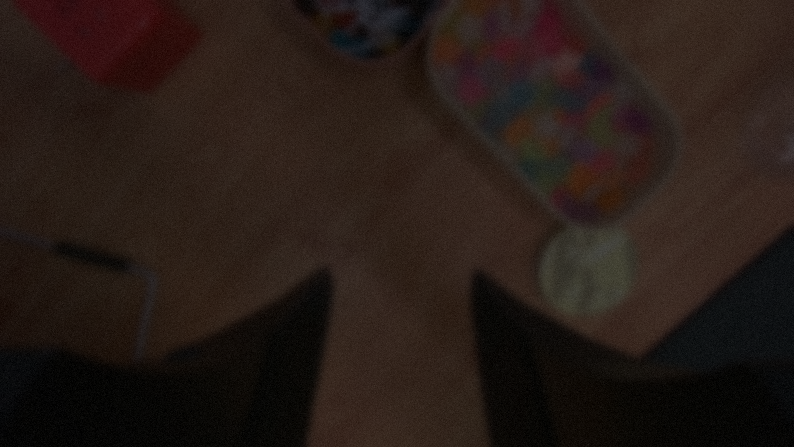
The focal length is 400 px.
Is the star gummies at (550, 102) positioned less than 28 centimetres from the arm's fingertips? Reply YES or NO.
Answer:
YES
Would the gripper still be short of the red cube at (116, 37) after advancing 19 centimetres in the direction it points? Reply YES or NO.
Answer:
NO
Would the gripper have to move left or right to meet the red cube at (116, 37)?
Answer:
left
